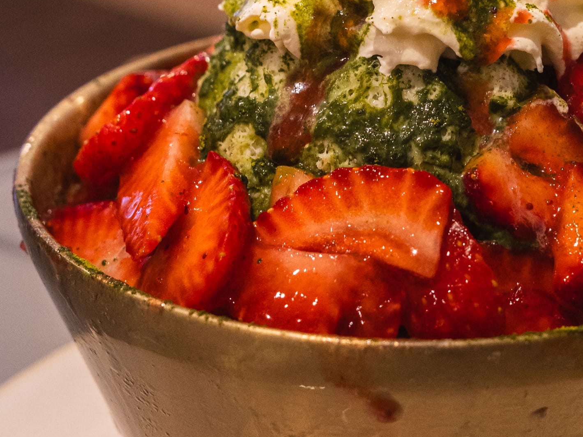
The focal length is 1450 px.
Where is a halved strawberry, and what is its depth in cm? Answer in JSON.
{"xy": [366, 217], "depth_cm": 30.3}
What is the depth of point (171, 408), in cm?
29.5
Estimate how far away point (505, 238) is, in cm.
31.9
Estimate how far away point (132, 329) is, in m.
0.288
